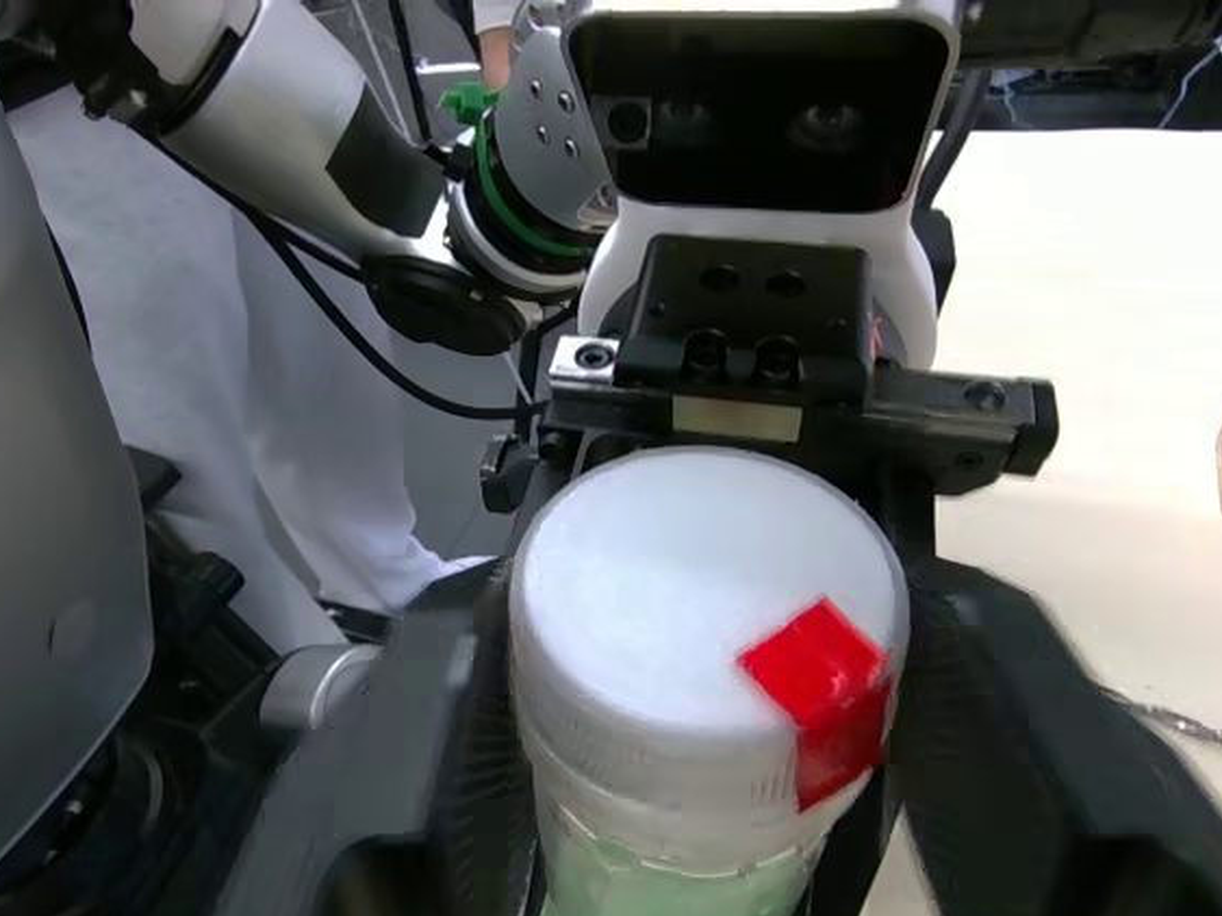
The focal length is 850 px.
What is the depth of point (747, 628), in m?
0.08
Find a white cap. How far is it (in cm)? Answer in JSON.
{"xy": [704, 576], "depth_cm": 8.0}
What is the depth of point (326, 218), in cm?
30.9
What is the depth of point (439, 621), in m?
0.07
